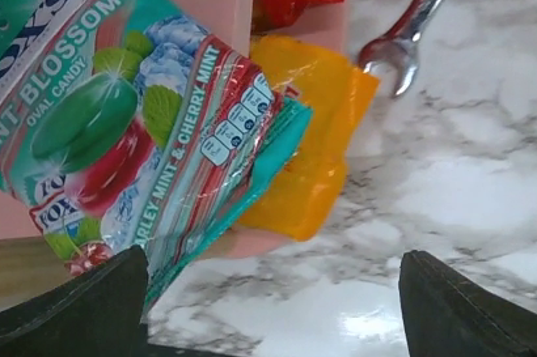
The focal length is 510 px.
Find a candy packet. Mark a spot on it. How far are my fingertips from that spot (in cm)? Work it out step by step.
Where the fingertips would meet: pixel (276, 263), depth ≈ 14.9 cm
Candy packet: pixel (87, 97), depth ≈ 21.8 cm
Forward = object depth − fingertip depth = 21.8 − 14.9 = 6.9 cm
Right of the fingertips ≈ -8.4 cm
Down from the fingertips ≈ -6.2 cm
Distance = √(forward² + right² + down²) = √(6.9² + (-8.4)² + (-6.2)²) = 12.5 cm
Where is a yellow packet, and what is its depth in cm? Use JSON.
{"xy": [316, 75], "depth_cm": 33.5}
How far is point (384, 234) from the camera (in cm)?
40.0
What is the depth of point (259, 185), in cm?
20.3
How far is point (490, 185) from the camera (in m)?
0.371
